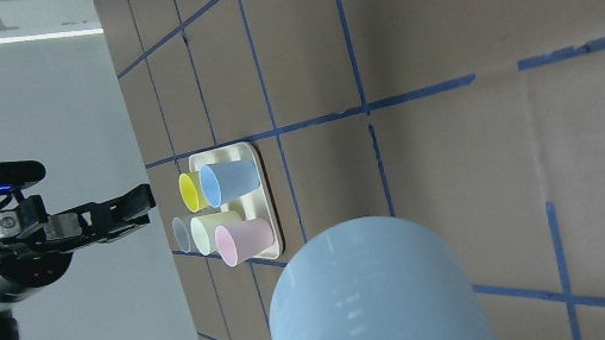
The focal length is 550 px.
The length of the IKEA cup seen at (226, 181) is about 96 mm.
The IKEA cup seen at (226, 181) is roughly 63 mm across.
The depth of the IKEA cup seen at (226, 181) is 930 mm.
